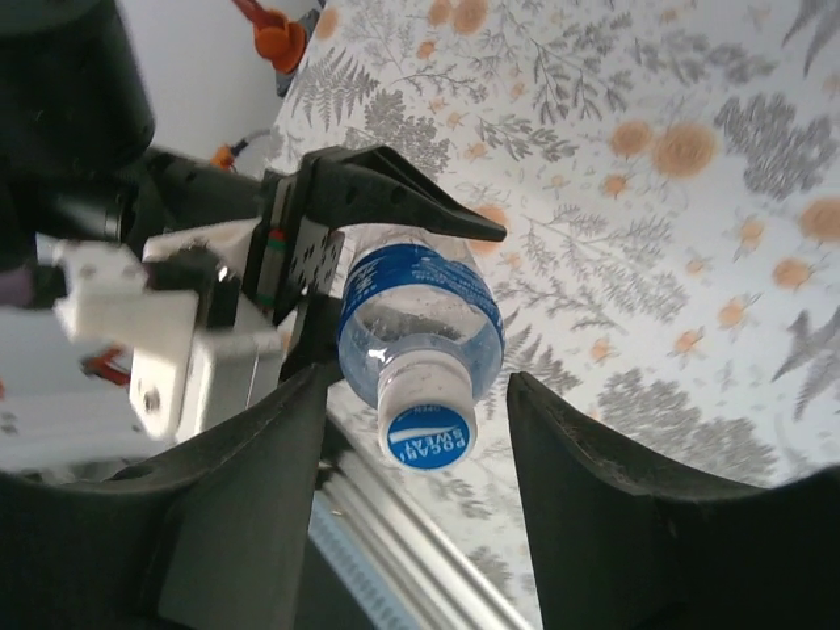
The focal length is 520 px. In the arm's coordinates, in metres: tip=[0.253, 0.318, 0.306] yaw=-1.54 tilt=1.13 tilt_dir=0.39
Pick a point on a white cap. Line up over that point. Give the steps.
White cap: at (429, 425)
Going straight down, the gripper lands at: (416, 379)
Offset right in the picture ≈ 0.006 m
Offset up in the picture ≈ -0.012 m
Picture right, in the arm's axes = (cos(yaw), sin(yaw)) = (cos(-1.54), sin(-1.54)) = (0.031, -1.000)
Picture up, in the arm's axes = (-sin(yaw), cos(yaw)) = (1.000, 0.031)
Move = offset right × picture right + offset up × picture up = 0.006 × (0.031, -1.000) + (-0.012) × (1.000, 0.031) = (-0.012, -0.006) m
Target = tip + move = (0.253, 0.318) + (-0.012, -0.006) = (0.241, 0.312) m
Length of the move = √((-0.012)² + (-0.006)²) = 0.013 m
Lined up already (within 0.02 m)? 0.013 < 0.02, so yes
